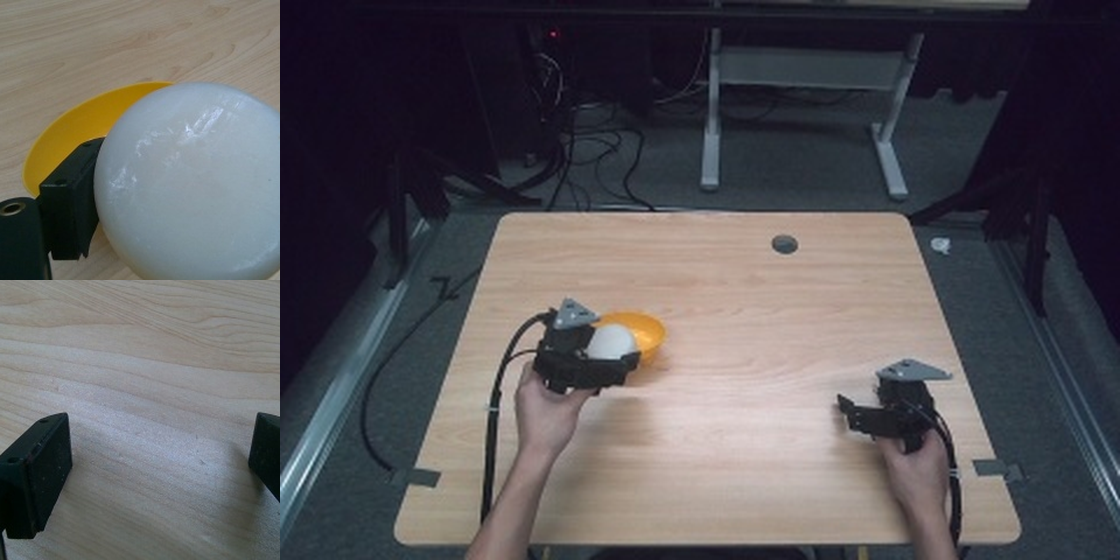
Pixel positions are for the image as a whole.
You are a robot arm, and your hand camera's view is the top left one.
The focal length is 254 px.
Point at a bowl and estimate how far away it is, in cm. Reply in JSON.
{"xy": [73, 132], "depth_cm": 17.5}
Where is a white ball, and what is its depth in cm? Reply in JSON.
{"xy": [204, 180], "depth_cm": 5.9}
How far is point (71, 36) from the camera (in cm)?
28.6
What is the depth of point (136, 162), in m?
0.06
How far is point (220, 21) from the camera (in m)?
0.33
